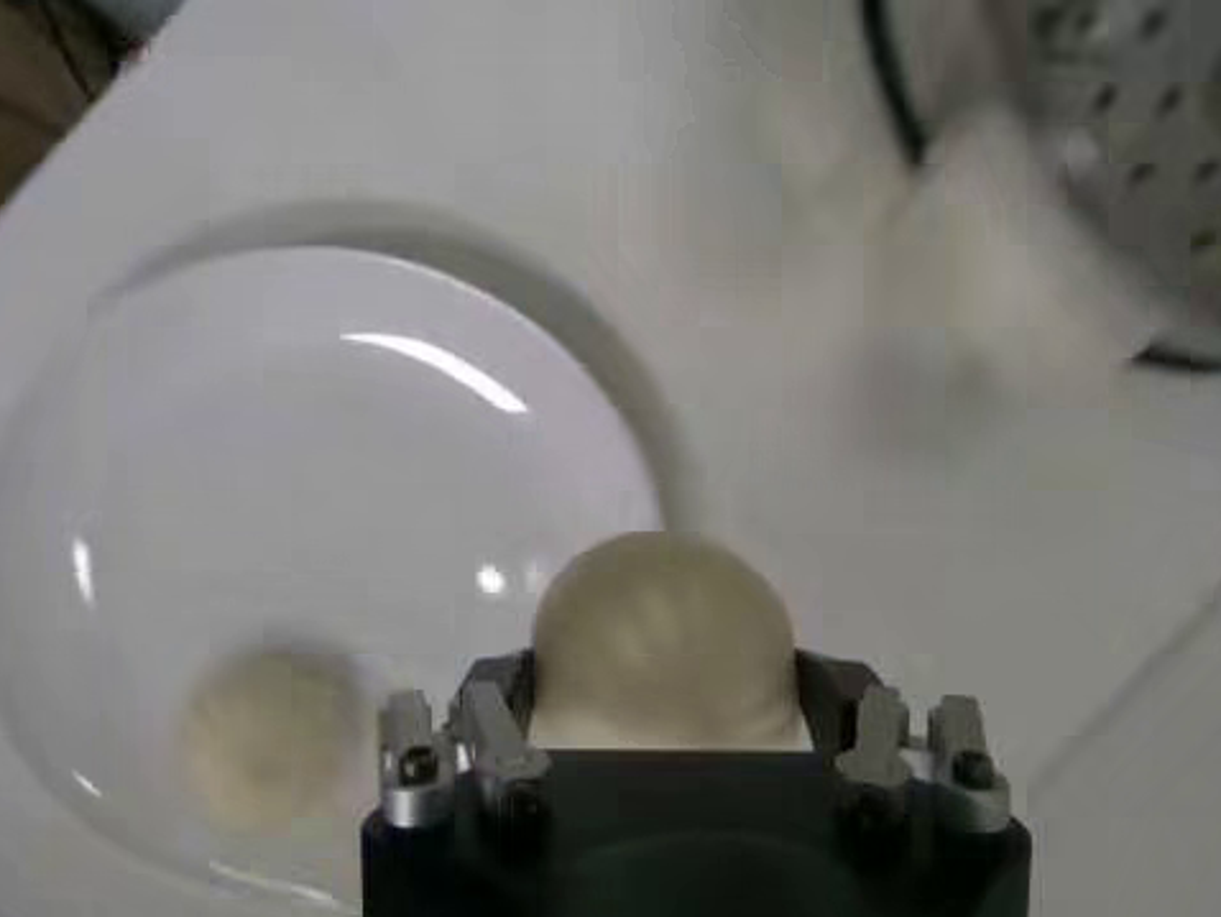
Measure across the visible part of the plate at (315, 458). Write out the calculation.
Physical span ≈ 31.2 cm
Edges: (66, 800), (477, 292)
Span in pixels = √((477 − 66)² + (800 − 292)²) = 653 px
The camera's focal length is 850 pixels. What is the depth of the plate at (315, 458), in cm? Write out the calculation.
Depth = focal length × physical span ÷ span in pixels = 850 × 31.2 ÷ 653 = 40.6 cm
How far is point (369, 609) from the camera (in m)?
0.415
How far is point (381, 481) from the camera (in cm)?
40.2
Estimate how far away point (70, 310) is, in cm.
37.1
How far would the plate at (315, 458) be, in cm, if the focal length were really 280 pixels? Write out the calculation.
Depth = focal length × physical span ÷ span in pixels = 280 × 31.2 ÷ 653 = 13.4 cm
